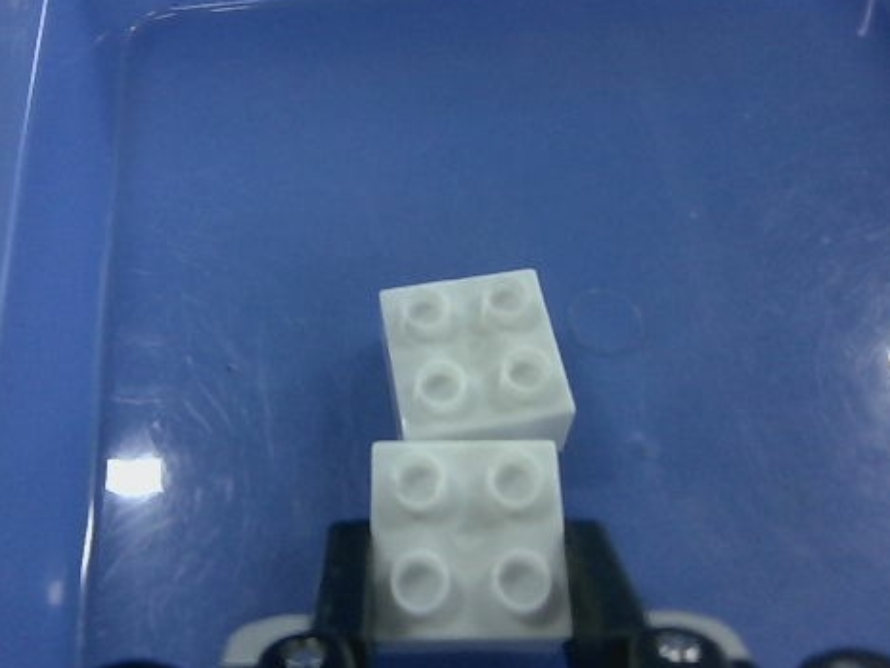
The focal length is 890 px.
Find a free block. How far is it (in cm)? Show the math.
Location: (473, 356)
Opposite edges: (392, 379), (559, 355)
Size in pixels = √((559 - 392)² + (379 - 355)²) = 169 px
Real size ≈ 3.2 cm
Distance = focal length · real size / size in pixels = 890 · 3.2 / 169 = 16.9 cm
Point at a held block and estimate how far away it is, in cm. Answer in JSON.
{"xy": [469, 544], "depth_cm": 14.4}
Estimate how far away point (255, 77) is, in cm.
23.9
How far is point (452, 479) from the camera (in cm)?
14.9
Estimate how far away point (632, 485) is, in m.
0.175
